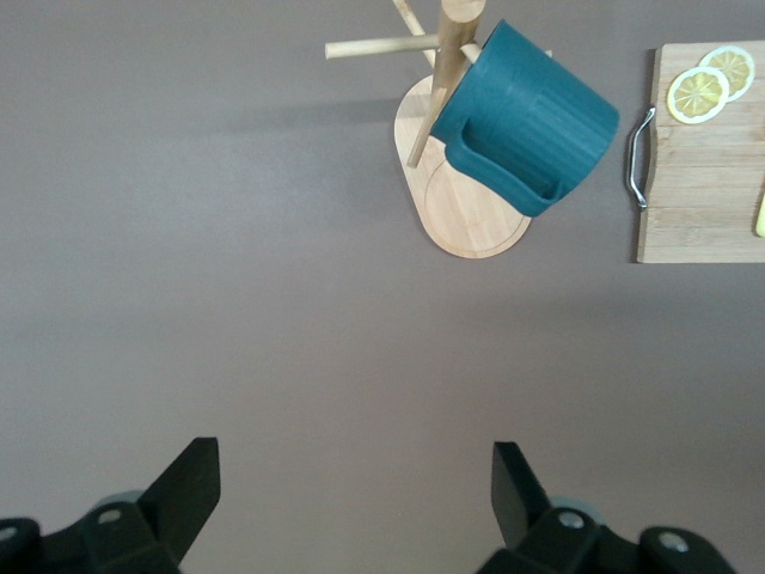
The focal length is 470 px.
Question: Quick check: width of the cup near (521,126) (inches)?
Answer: Around 3.5 inches

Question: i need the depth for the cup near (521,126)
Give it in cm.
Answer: Around 25.9 centimeters

